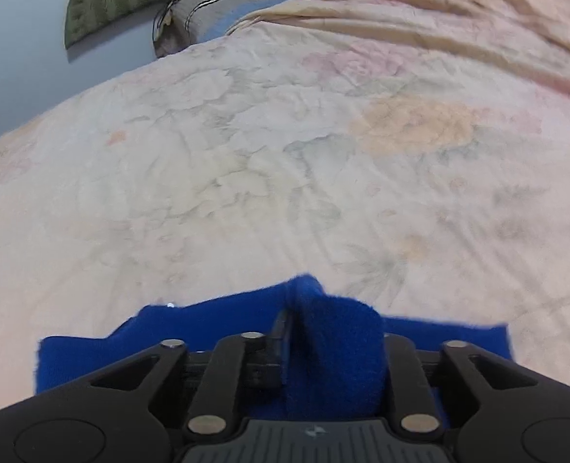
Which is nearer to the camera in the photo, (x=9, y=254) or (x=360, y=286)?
(x=360, y=286)

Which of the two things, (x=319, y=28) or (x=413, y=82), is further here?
(x=319, y=28)

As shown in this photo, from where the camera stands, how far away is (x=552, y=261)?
17.1cm

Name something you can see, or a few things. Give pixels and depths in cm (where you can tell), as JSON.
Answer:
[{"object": "pink bedspread", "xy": [367, 151], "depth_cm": 25.7}, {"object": "blue garment", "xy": [333, 345]}]

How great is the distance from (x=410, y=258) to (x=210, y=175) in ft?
0.541

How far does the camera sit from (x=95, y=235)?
26.3cm

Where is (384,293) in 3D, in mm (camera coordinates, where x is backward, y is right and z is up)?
(-186, 53, -33)

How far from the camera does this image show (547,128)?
234 millimetres

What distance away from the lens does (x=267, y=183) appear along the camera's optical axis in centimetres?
25.6

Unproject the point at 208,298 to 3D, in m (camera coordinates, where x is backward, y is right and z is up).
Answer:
(-0.206, -0.045, -0.039)

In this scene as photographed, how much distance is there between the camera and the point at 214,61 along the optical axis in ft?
1.419

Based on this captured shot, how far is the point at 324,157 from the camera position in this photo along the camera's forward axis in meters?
0.263

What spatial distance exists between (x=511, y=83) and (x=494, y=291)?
23.4 cm

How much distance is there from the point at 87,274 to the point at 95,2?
122.3 cm

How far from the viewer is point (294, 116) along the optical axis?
0.998ft

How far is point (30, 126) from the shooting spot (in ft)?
1.553

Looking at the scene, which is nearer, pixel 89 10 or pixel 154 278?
pixel 154 278

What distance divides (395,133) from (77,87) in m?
1.367
